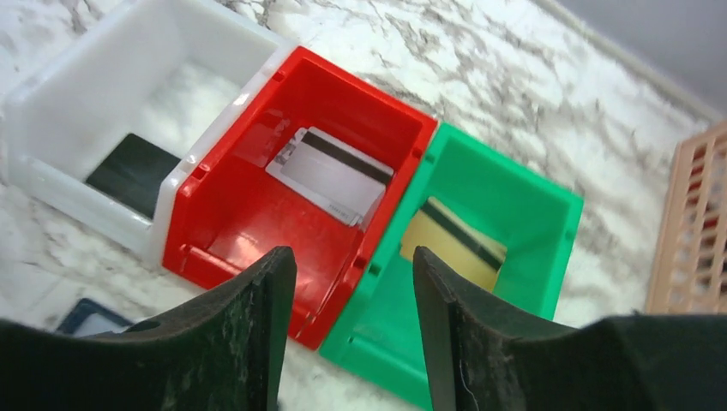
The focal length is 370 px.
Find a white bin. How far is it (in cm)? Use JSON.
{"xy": [159, 76], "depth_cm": 32.1}
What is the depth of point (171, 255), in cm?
24.2
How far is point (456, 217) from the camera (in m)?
0.329
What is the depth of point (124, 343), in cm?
4.6
